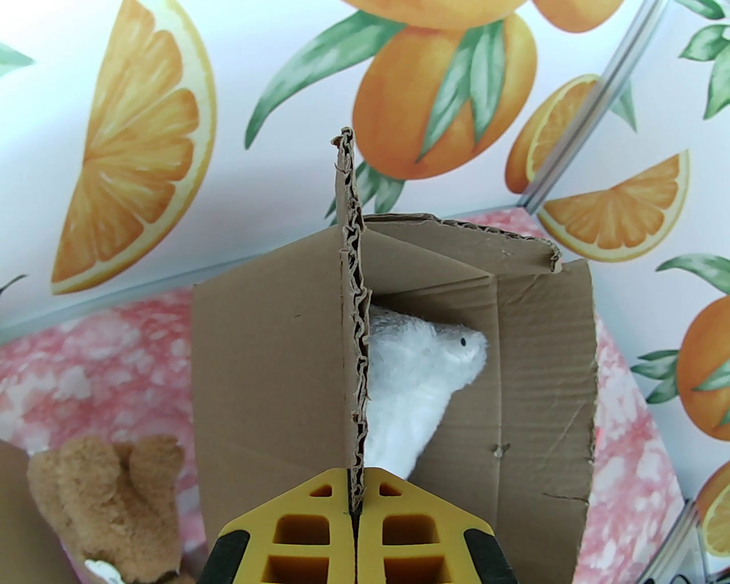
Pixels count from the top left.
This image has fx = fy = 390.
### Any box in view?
Yes

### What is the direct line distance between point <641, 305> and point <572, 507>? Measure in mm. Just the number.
540

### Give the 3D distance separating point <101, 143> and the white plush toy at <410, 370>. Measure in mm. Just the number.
309

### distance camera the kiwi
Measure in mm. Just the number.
Not found

